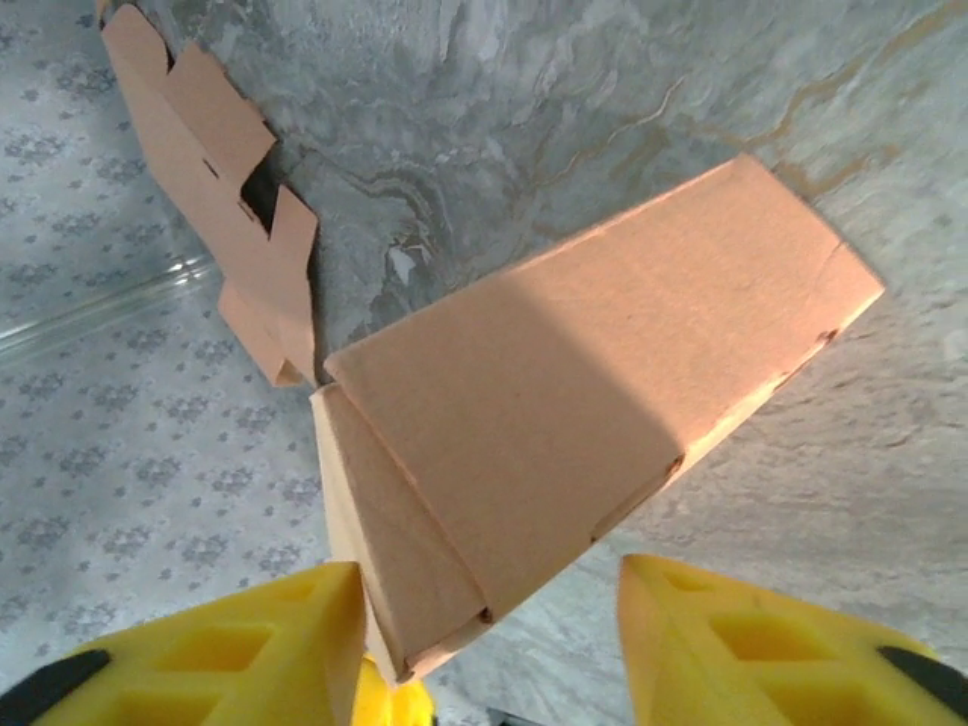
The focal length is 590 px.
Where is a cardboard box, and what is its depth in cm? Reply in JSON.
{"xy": [495, 430], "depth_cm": 8.8}
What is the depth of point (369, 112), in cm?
23.9
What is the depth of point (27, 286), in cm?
70.2
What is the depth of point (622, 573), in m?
0.090
